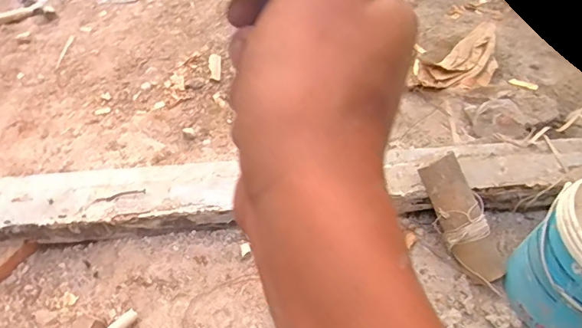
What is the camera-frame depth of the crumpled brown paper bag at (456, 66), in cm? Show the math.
Edge pixels: (414, 85), (495, 40)
True size parallel to the image plane ≈ 21.0 cm
Apparent size = √((495 − 414)² + (85 − 40)²) = 93 px
Focal length ≈ 470 px
Depth = focal length × true size / apparent size = 470 × 21.0 / 93 = 106.1 cm
